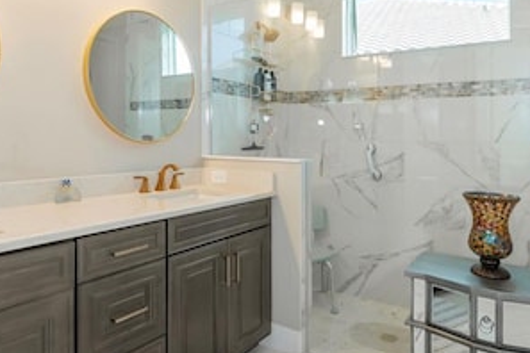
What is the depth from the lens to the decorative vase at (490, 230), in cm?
152.4
